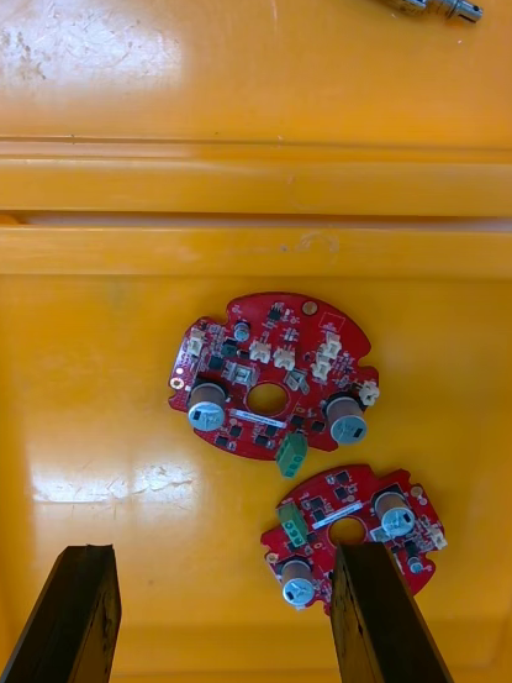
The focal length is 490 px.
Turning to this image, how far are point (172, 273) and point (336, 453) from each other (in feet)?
0.476

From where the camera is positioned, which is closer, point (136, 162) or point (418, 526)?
point (136, 162)

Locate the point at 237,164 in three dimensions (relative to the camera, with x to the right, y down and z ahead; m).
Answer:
(-0.005, -0.050, 0.136)

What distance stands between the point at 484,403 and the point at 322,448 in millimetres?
83

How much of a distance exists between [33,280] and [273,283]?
0.339 ft

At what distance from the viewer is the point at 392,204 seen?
142 mm

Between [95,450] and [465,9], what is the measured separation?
242 millimetres

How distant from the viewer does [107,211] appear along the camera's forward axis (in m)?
0.140

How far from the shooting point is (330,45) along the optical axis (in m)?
0.182

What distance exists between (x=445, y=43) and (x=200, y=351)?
0.507 feet

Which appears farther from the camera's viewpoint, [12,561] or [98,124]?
[12,561]

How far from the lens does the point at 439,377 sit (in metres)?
0.238

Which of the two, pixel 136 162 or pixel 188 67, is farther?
pixel 188 67

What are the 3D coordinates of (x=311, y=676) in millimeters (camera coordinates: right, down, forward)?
(35, 211, 310)

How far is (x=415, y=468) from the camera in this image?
257 millimetres

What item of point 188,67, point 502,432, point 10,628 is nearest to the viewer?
point 188,67

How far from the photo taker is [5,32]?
0.559ft

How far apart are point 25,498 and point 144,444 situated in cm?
7.2

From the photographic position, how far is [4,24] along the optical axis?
169mm

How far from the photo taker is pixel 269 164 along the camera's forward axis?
0.449 feet

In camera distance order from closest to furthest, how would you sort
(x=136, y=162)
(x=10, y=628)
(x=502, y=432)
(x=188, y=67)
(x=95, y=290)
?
(x=136, y=162) < (x=188, y=67) < (x=95, y=290) < (x=502, y=432) < (x=10, y=628)

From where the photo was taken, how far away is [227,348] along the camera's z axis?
212 millimetres

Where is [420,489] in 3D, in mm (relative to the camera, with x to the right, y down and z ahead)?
(84, 76, 255)
